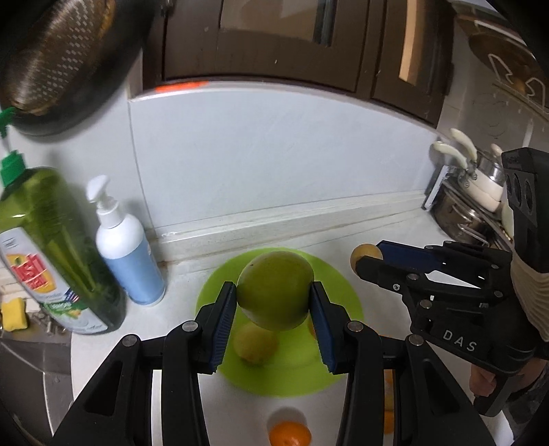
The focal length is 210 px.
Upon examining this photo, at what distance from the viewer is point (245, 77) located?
0.244 metres

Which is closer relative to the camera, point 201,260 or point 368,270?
point 368,270

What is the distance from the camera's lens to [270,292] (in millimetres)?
101

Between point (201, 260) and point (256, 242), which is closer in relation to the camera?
point (201, 260)

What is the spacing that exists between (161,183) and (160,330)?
19.2 centimetres

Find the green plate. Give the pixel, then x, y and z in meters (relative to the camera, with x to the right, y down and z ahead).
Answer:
(347, 298), at (0.108, 0.094, 0.277)

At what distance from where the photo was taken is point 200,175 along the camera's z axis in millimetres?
259

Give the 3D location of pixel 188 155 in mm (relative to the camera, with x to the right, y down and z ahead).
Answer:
(-103, -95, 234)

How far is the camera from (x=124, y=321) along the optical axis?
223mm

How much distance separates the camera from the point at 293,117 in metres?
0.252

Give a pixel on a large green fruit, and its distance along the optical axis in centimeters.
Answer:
[275, 290], 10.1 centimeters

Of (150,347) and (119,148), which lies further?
(119,148)

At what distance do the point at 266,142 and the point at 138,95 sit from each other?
180 mm

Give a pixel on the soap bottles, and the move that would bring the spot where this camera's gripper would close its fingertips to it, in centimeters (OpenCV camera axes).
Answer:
(126, 254), offset (-14.8, -1.3, 4.7)

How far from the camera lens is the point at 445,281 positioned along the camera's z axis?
1.082 ft

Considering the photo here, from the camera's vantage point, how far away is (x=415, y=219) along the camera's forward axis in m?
0.499

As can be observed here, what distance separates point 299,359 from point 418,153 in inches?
20.18

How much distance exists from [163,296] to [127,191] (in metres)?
0.155

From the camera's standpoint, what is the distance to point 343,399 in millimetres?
182

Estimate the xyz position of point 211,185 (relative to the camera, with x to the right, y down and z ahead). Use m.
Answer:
(-0.082, -0.065, 0.275)
